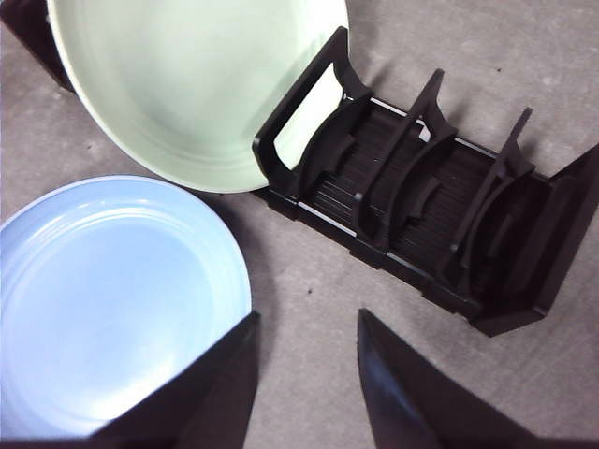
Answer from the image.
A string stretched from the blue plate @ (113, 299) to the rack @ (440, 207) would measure 240 mm.
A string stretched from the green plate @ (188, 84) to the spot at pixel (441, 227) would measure 196 mm.
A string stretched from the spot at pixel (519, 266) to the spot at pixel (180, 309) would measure 220 mm.
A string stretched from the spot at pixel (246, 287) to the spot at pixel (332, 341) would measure 67 mm.
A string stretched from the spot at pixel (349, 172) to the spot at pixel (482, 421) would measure 260 mm.
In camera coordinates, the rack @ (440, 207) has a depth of 304 mm.
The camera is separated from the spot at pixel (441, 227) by 299 mm.
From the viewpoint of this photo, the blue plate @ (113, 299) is 296 mm away.
